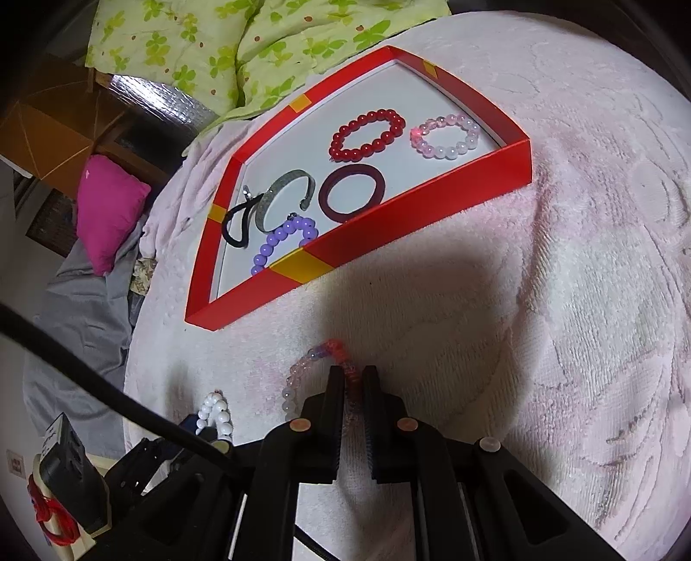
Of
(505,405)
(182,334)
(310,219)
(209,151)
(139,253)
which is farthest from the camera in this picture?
(139,253)

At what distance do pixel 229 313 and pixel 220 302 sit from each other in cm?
1.9

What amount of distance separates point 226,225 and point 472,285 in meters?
0.20

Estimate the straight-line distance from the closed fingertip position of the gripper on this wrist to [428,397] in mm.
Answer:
42

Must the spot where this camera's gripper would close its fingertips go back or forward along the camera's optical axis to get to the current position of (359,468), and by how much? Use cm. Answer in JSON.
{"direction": "back", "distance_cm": 2.0}

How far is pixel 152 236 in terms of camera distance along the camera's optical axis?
562 millimetres

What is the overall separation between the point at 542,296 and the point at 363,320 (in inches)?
3.39

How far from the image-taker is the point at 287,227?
0.18m

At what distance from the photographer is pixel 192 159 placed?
44.6 centimetres

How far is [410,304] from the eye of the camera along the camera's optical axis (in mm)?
123

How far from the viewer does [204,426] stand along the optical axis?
7.15 inches

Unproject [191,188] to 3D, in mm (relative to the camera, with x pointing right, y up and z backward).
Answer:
(-348, 253, -463)

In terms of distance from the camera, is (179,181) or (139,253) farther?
(139,253)

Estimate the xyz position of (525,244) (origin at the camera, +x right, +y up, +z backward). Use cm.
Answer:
(7.9, 2.7, -9.9)

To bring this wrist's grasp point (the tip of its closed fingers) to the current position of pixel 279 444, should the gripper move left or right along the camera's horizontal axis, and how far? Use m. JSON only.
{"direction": "left", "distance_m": 0.023}

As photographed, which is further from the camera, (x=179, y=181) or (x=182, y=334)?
(x=179, y=181)

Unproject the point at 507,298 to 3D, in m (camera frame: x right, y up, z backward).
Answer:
(0.066, 0.002, -0.097)

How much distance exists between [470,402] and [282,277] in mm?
122

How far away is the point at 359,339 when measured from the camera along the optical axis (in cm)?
13.2

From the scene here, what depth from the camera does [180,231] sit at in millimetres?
541

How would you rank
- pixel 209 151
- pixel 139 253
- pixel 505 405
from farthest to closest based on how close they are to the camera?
1. pixel 139 253
2. pixel 209 151
3. pixel 505 405

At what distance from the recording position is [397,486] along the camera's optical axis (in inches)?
3.78

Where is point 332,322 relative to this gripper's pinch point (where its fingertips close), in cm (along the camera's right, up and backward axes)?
(-1.1, 2.7, -1.6)

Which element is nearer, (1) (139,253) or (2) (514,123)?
(2) (514,123)

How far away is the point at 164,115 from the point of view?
631 mm

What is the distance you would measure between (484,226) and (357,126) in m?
0.15

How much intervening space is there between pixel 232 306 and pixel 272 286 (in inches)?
1.65
